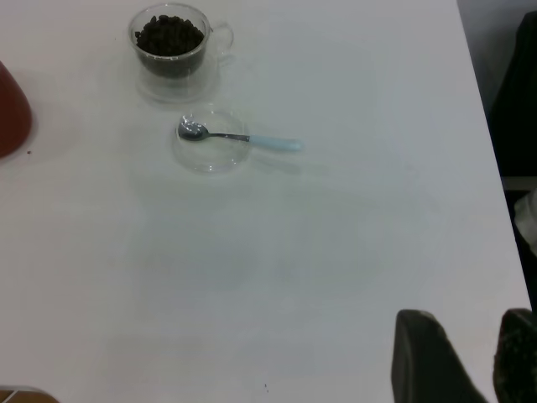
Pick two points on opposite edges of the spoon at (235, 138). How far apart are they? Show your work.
Physical span ≈ 13.7 cm
Endpoints: (177, 128), (299, 151)
Apparent span = √((299 − 177)² + (151 − 128)²) = 124 px
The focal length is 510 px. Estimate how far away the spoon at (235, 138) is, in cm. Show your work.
Distance from the camera = focal length × physical span / apparent span = 510 × 13.7 / 124 = 56.3 cm
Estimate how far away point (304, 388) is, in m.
0.438
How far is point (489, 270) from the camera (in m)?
0.500
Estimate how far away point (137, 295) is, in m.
0.472
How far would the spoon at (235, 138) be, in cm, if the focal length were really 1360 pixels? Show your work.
Distance from the camera = focal length × physical span / apparent span = 1360 × 13.7 / 124 = 150.3 cm
